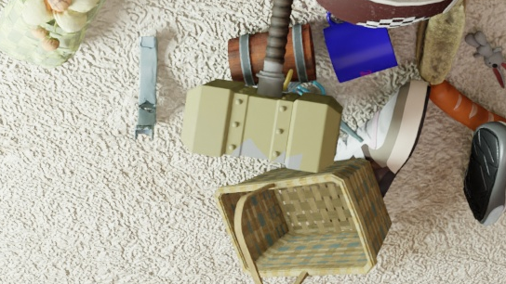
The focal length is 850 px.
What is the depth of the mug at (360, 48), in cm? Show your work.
Edge pixels: (331, 15), (350, 80)
Actual size across the view: about 9.3 cm
Size in the image = sqrt((350 - 331)^2 + (80 - 15)^2) = 68 px
Depth = focal length * actual size / size in the image = 850 * 9.3 / 68 = 116.3 cm
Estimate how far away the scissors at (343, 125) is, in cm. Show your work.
Edge pixels: (287, 83), (363, 139)
Actual size across the view: about 13.2 cm
Size in the image = sqrt((363 - 287)^2 + (139 - 83)^2) = 94 px
Depth = focal length * actual size / size in the image = 850 * 13.2 / 94 = 119.4 cm
